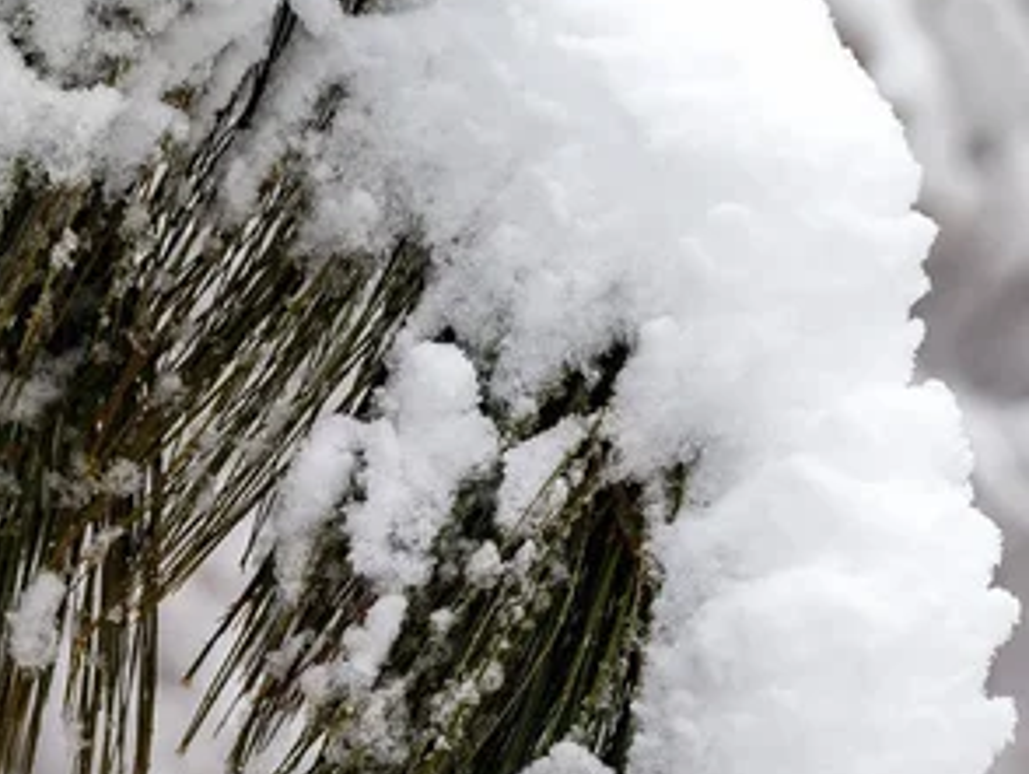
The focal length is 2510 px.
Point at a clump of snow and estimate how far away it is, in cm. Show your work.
Position in the image: (418, 467)
Edge pixels: (379, 586), (453, 348)
Apparent size = √((453 - 379)² + (586 - 348)²) = 249 px
Physical size ≈ 4.0 cm
Depth = focal length · physical size / apparent size = 2510 · 4.0 / 249 = 40.3 cm
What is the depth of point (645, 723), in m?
0.395
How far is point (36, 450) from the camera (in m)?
0.418
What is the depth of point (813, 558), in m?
0.388
